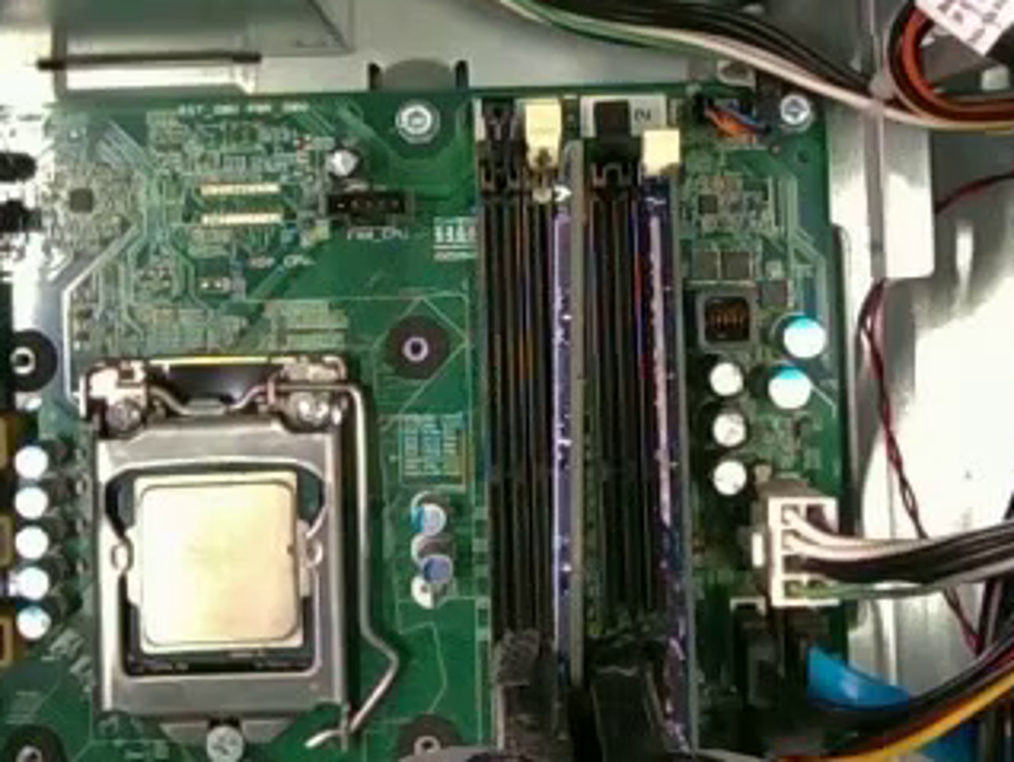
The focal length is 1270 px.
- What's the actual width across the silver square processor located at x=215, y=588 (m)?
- 0.031 m.
